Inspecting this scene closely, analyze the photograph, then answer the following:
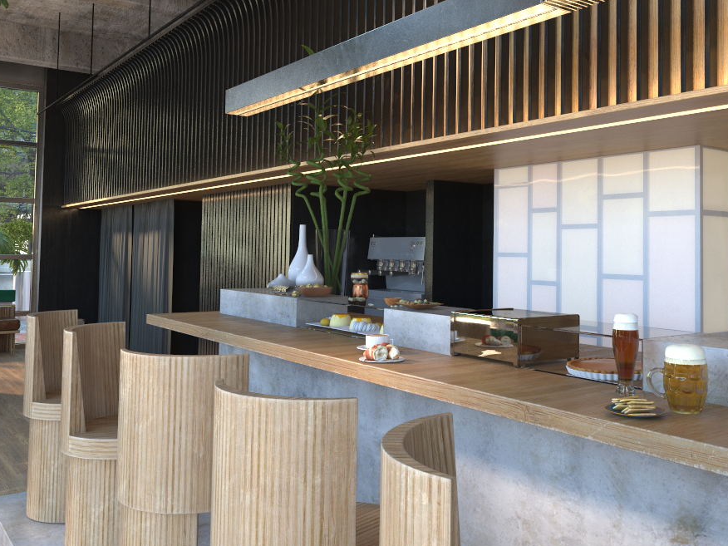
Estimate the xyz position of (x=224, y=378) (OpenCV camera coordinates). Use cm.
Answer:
(-43, 33, 240)

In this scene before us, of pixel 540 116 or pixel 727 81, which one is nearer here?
pixel 727 81

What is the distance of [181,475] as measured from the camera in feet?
7.85

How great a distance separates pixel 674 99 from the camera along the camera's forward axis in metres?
2.62

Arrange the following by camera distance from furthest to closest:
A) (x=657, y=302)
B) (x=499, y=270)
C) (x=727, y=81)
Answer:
(x=499, y=270)
(x=657, y=302)
(x=727, y=81)

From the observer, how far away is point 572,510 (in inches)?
92.8

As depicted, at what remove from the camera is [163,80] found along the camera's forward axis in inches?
302

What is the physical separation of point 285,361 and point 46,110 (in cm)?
867

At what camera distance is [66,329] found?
125 inches

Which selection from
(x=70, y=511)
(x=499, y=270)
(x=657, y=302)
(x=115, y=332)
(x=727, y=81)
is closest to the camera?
(x=727, y=81)

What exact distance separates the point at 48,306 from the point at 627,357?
34.8ft

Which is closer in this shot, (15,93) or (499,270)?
(499,270)

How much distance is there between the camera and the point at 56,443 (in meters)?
3.75

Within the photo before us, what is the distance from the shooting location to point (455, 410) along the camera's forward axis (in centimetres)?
284

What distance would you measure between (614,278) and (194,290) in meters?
6.08

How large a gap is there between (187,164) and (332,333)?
3.93m

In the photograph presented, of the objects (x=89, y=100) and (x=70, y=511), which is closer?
(x=70, y=511)

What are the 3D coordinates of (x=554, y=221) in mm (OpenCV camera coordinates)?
(1197, -321, 4537)

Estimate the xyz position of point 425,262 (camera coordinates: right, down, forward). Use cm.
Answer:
(50, -9, 594)

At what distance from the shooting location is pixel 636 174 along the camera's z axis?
401 cm

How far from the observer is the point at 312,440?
1.69 m

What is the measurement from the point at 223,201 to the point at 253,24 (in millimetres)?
2209

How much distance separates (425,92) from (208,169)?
3.13 meters
